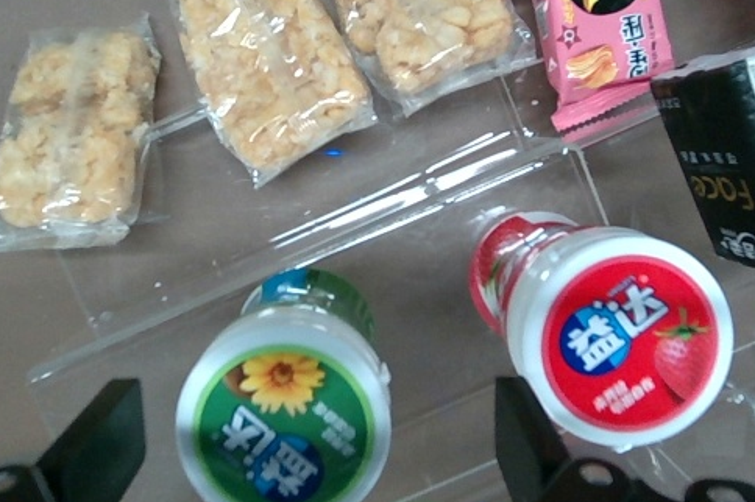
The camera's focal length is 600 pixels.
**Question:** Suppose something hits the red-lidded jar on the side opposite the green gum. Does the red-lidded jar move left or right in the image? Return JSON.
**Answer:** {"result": "left"}

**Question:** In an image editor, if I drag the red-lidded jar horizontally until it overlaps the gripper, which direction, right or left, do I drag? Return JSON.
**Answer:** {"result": "left"}

